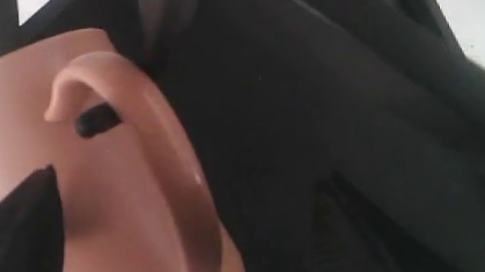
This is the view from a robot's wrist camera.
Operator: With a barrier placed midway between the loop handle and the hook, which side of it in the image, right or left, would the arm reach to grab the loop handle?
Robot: Right
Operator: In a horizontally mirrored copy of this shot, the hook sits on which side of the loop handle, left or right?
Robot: Right
